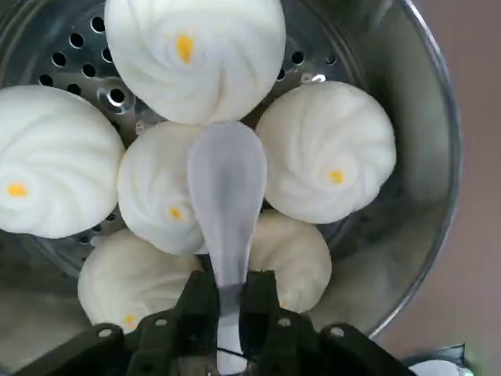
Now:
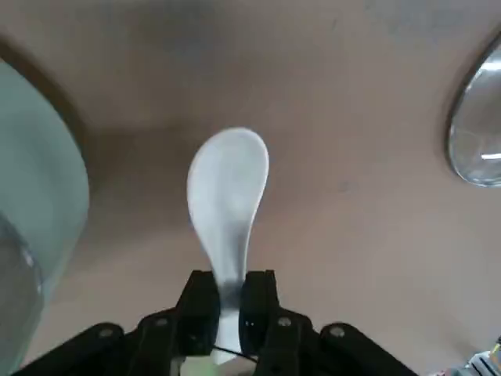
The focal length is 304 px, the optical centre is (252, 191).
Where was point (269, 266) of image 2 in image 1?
[458, 217]
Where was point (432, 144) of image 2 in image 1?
out of view
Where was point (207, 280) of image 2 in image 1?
on the gripper
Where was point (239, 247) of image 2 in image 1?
moved
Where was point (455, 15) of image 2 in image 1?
out of view
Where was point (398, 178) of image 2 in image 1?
out of view
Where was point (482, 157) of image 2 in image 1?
out of view
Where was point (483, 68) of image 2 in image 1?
out of view
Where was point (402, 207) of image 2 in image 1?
out of view
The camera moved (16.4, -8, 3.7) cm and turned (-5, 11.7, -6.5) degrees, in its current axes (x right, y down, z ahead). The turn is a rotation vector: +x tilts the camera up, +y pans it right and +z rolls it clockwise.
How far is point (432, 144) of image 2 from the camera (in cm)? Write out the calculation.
Match in image 1: out of view, so can't triangulate
Depth by eye ≈ 36.2 cm
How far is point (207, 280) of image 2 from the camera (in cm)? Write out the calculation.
Match in image 1: it moves with the camera, so can't triangulate
Depth by eye ≈ 13.3 cm
